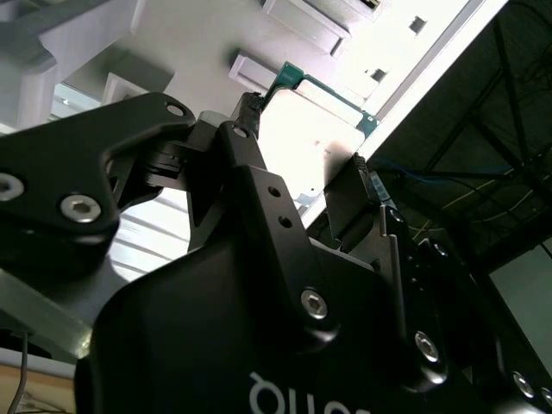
Could you estimate how far the spot at pixel x=26, y=110 is from the camera?

118 millimeters

Could you estimate how far the cpu located at x=327, y=129 is from the camera?

142 millimeters

Could you estimate how far the spot at pixel x=91, y=16 is from the camera?

155 millimeters

Could you estimate how far the spot at pixel x=212, y=227 is from the camera?

98 millimeters

